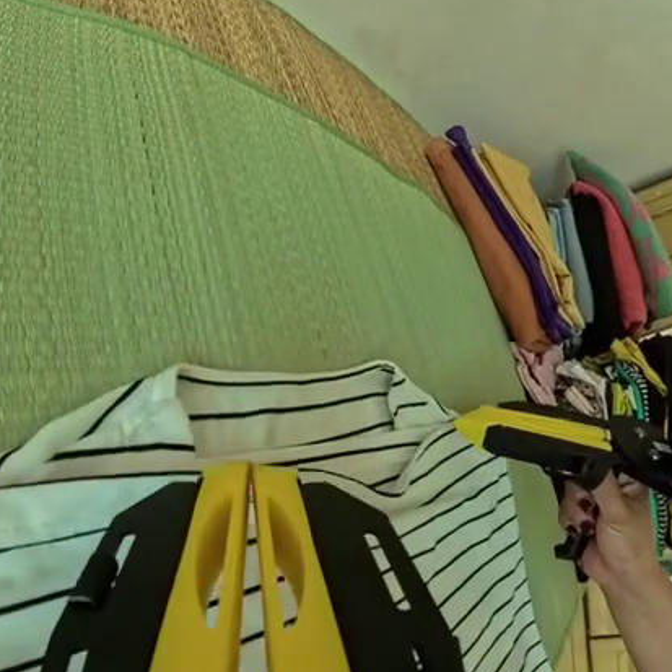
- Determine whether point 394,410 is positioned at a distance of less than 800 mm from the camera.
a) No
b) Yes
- b
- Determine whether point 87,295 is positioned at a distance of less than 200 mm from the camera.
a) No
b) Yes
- a
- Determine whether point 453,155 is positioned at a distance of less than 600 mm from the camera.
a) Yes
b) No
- b
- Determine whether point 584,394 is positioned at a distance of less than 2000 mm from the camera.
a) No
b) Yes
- b
